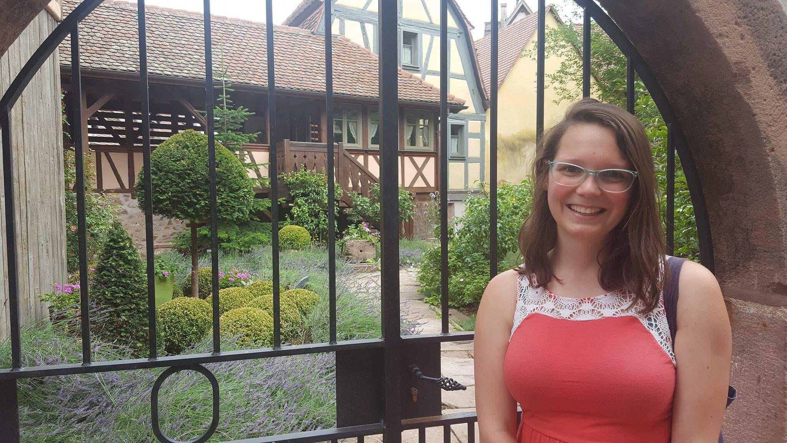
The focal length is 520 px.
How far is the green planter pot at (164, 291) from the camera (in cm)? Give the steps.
Edge pixels: (157, 276), (158, 307)
Physical size ≈ 33.1 cm
Size in the image = √((158 − 157)² + (307 − 276)²) = 31 px
Distance = focal length × physical size ÷ size in the image = 520 × 33.1 ÷ 31 = 555.2 cm
